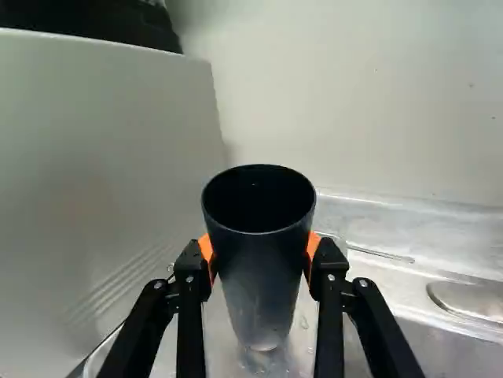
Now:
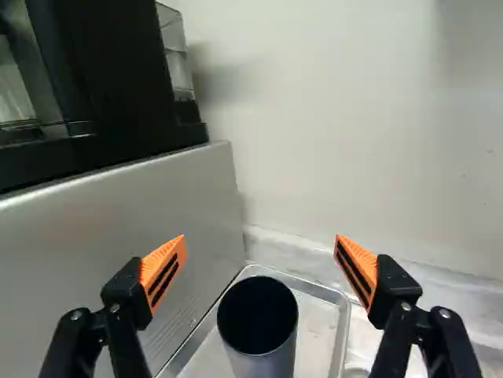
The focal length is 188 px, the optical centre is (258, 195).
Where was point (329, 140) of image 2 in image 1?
[323, 59]
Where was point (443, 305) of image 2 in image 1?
[445, 242]
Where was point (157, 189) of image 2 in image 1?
[112, 78]
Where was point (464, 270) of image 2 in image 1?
[467, 203]
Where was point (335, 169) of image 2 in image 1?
[329, 96]
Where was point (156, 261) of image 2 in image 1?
moved
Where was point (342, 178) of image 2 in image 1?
[337, 106]
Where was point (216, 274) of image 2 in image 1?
[197, 217]
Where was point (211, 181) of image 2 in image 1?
[186, 99]
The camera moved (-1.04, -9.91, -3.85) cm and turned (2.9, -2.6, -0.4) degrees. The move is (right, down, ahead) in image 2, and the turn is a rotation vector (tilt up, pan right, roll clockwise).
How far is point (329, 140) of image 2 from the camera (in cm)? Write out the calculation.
In image 1: (323, 59)
Lens distortion: small
Corrected for the turn = (323, 59) rotated by (-2.9, 2.6, 0.4) degrees = (331, 71)
Shift in y = 71 - 140 = -69 px
Pixels from centre = 71 - 195 = -124 px
Depth = (focal length · move down - pixels from centre · move ahead) / shift = (188 · (-9.91) - (-124) · (-3.85)) / (-69) = (-1863.08 - 477.4) / (-69) = -2340.48 / (-69) = 33.9 cm
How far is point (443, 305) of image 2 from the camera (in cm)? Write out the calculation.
In image 1: (445, 242)
Lens distortion: too large to triangulate
Depth ≈ 31.7 cm
